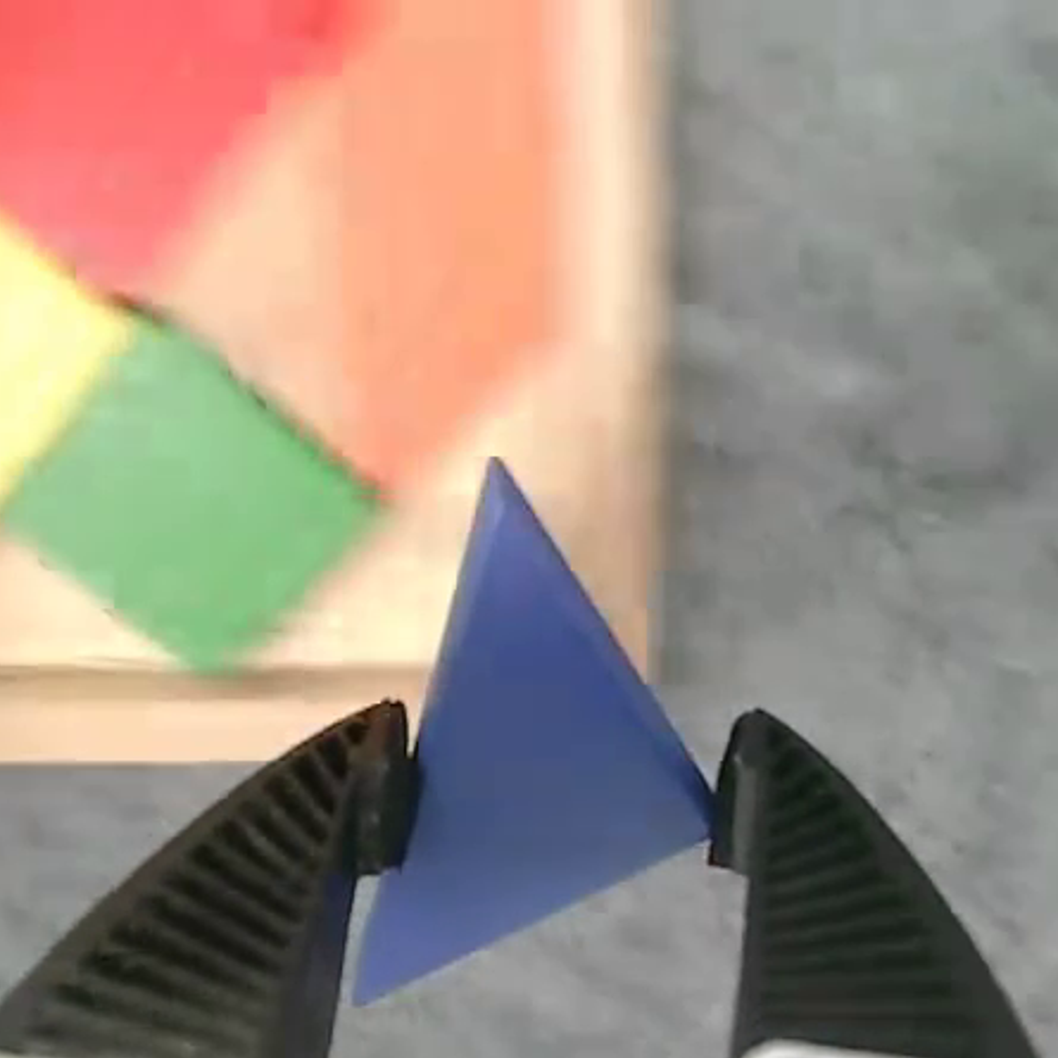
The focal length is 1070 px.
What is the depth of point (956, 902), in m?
0.17
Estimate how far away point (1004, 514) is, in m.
0.14
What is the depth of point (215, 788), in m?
0.16
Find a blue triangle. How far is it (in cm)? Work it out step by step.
Pixel: (567, 785)
Endpoints: (421, 730), (706, 805)
Size in the image = sqrt((706 - 421)**2 + (805 - 730)**2) = 295 px
True size ~ 3.1 cm
Distance from the camera = focal length * true size / size in the image = 1070 * 3.1 / 295 = 11.2 cm
